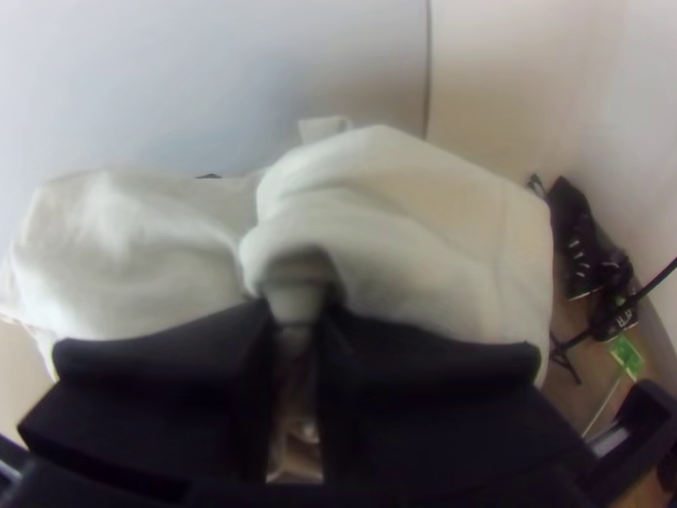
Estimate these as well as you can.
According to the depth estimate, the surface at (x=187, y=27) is 0.27 m from the camera.
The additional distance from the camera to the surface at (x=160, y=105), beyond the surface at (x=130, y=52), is 0.07 m.
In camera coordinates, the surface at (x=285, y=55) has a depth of 0.36 m.
